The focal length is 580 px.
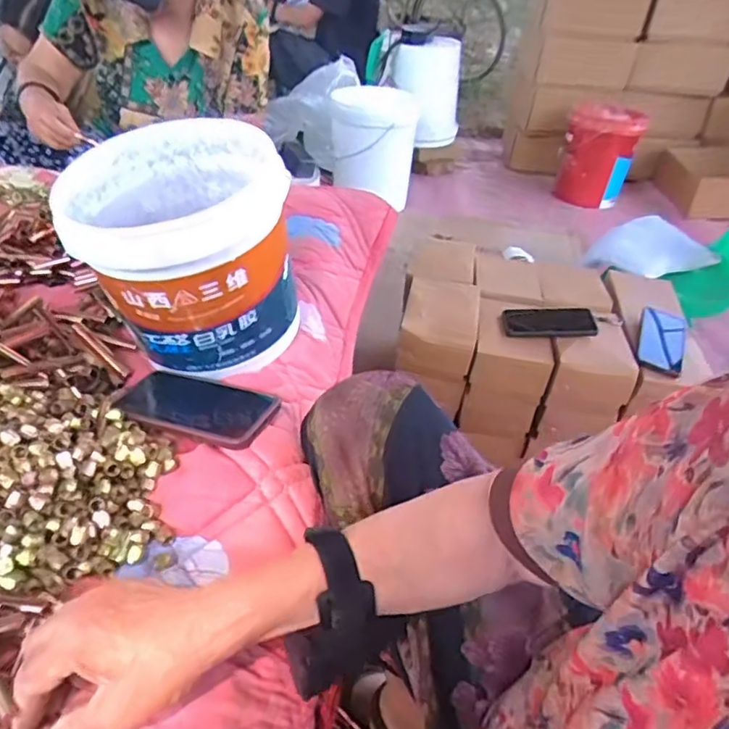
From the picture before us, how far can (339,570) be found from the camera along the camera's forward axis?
356 mm

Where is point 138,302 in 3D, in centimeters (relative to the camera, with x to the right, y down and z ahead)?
(-20.7, -5.7, 53.1)

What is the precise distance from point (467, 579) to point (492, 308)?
2.623ft

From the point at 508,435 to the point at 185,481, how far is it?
792 mm

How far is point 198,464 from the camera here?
1.669ft

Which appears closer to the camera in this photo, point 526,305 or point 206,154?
point 206,154

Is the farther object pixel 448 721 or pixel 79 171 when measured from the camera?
pixel 79 171

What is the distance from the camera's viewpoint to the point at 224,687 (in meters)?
0.373

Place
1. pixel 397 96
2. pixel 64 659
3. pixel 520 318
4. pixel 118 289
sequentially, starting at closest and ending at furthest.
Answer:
1. pixel 64 659
2. pixel 118 289
3. pixel 520 318
4. pixel 397 96

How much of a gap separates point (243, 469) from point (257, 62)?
117.6 cm

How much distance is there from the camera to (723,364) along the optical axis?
5.542ft

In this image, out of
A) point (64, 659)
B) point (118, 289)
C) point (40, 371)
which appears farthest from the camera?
point (40, 371)

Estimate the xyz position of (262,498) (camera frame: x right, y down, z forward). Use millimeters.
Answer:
(-86, 113, 486)

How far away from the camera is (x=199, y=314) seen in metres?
0.544

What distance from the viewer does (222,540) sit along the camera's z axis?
465mm

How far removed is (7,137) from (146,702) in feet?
4.448

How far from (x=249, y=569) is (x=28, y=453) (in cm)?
20.3

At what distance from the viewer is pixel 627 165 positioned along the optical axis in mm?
2455

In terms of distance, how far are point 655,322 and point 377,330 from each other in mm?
586

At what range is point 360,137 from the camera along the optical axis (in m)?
2.475

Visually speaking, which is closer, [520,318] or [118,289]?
[118,289]

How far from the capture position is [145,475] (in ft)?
1.621

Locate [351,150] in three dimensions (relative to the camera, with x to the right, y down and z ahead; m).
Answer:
(-0.060, -0.960, 2.588)
